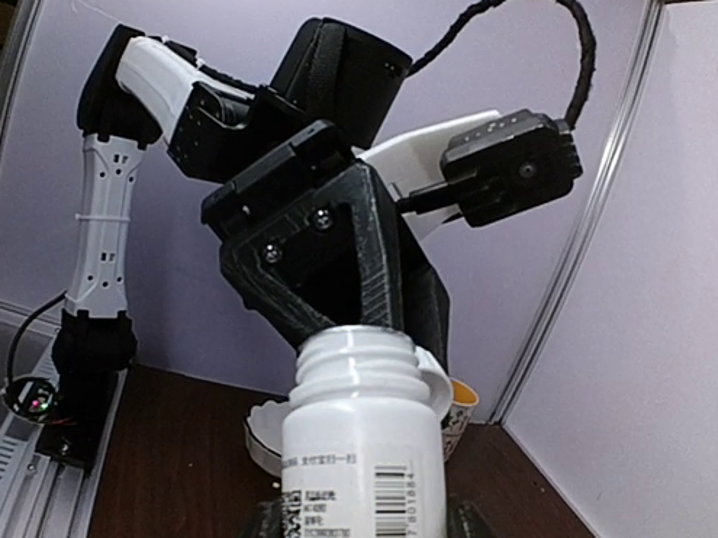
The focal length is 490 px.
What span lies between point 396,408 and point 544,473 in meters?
0.868

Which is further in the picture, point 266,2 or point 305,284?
point 266,2

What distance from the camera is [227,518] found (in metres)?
0.476

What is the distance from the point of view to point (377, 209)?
15.7 centimetres

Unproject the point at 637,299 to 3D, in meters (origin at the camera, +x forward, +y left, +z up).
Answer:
(0.756, -0.479, -0.054)

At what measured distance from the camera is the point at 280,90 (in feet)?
0.856

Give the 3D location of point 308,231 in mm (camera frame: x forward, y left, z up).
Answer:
(168, 17, 13)

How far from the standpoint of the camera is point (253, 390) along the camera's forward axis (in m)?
0.759

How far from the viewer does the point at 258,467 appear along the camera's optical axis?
583mm

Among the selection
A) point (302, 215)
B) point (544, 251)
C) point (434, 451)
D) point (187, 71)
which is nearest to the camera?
point (434, 451)

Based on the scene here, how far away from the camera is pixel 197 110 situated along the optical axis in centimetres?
28.7

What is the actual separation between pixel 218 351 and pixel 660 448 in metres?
0.720

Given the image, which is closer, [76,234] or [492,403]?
[76,234]

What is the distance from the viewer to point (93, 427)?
50.6cm

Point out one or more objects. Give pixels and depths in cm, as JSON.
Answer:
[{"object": "white bottle", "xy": [366, 490], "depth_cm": 7.7}]

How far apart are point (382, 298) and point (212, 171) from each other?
186 mm

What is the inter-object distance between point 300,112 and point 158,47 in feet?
0.810

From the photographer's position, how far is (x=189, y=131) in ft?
0.949
